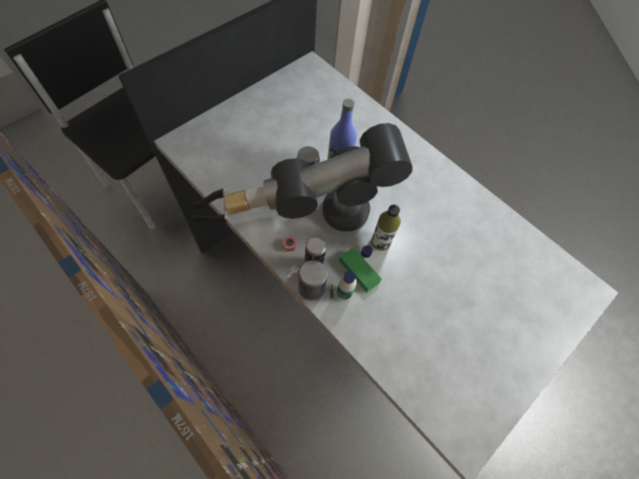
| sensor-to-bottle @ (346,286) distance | 1032 millimeters |
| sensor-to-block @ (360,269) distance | 1131 millimeters |
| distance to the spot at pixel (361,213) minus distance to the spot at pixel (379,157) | 233 millimeters |
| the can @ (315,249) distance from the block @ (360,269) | 166 millimeters |
